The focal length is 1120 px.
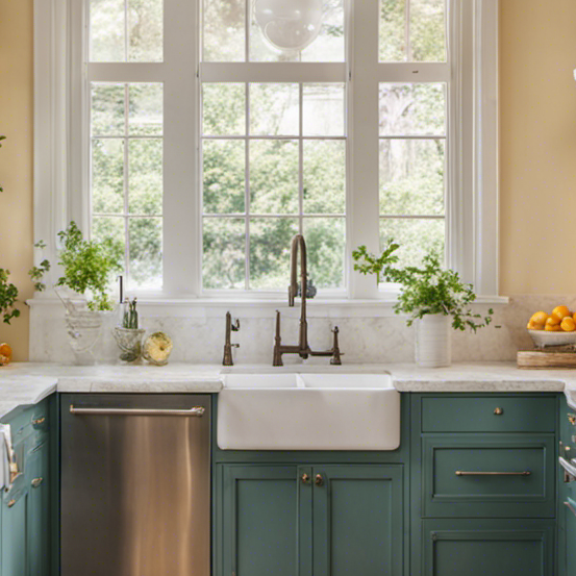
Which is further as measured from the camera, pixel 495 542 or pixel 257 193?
pixel 257 193

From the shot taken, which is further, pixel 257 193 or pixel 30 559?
pixel 257 193

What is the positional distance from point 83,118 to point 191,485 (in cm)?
168

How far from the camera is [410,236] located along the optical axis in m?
4.75

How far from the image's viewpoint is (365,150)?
4709 mm

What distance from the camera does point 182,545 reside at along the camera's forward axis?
4050 mm

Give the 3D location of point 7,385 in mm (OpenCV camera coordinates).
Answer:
(-973, 341, 3906)

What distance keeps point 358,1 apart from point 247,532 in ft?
7.32

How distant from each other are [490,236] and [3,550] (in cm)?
232

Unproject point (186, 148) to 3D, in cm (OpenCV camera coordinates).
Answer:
(-42, -58, 474)

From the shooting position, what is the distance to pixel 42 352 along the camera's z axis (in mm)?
4714

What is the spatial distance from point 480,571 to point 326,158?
181cm

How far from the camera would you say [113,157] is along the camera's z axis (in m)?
4.78

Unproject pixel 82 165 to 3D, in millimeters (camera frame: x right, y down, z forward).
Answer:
(-867, -518, 4786)

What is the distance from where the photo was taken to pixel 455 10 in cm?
472

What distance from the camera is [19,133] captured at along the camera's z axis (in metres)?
4.71

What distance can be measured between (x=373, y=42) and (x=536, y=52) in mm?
680

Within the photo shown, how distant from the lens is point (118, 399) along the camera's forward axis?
4.05 meters

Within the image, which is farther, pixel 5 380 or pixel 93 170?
pixel 93 170

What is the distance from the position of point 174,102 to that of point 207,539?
1831 millimetres

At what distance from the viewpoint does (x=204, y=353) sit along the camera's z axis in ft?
15.4
